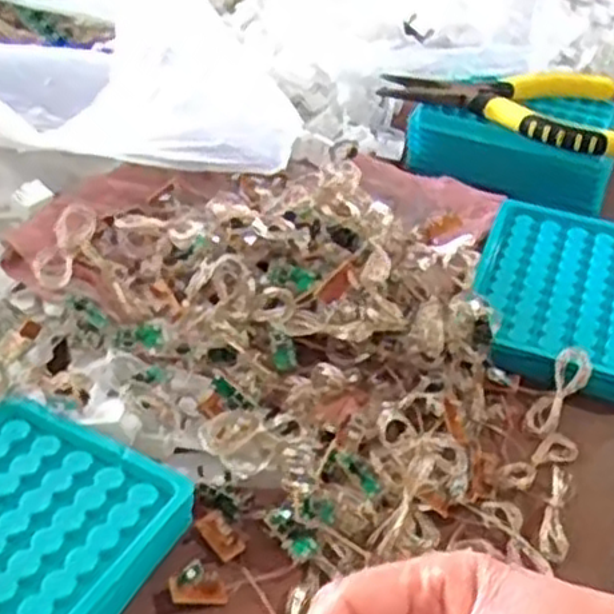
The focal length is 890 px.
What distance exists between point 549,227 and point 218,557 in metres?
0.282

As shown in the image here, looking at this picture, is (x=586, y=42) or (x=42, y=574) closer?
(x=42, y=574)

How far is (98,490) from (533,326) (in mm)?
230

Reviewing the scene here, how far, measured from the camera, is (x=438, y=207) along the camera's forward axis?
0.550 metres

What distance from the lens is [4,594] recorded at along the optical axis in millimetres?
304

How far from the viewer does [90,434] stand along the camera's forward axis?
14.22 inches

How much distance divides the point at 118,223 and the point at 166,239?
25 mm

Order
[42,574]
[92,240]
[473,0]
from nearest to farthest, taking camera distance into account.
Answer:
[42,574]
[92,240]
[473,0]

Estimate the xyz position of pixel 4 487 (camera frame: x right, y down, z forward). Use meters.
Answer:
(-0.115, 0.069, 0.342)

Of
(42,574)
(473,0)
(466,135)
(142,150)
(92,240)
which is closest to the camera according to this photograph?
(42,574)

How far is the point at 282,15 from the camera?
666 mm

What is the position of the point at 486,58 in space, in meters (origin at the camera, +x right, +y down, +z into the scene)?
(0.125, -0.174, 0.619)

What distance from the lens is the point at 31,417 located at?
0.369 metres

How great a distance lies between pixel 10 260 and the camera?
42.5 cm

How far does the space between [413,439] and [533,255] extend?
17.7 centimetres

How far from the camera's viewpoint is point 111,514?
0.334 meters

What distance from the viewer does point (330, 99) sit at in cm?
62.8

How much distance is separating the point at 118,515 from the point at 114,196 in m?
0.196

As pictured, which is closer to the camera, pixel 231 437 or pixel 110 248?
pixel 231 437

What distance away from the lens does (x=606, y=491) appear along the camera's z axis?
0.391 metres

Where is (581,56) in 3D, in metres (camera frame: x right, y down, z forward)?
(0.225, -0.205, 0.723)

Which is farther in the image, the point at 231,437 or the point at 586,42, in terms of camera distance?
the point at 586,42

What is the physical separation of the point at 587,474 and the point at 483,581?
0.163m
